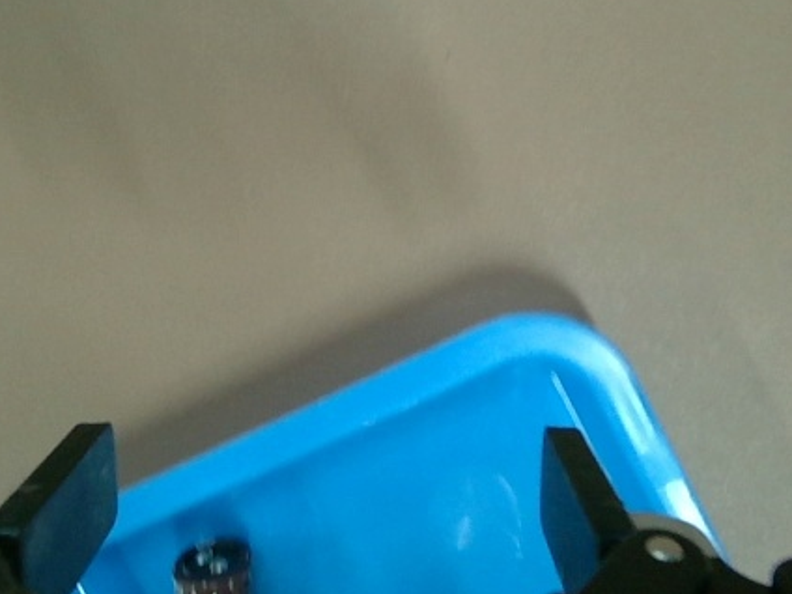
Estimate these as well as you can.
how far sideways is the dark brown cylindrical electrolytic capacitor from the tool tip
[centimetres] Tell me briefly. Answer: Best guess: 5.0cm to the left.
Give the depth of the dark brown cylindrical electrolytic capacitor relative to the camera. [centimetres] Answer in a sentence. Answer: It's about 26.7cm away.
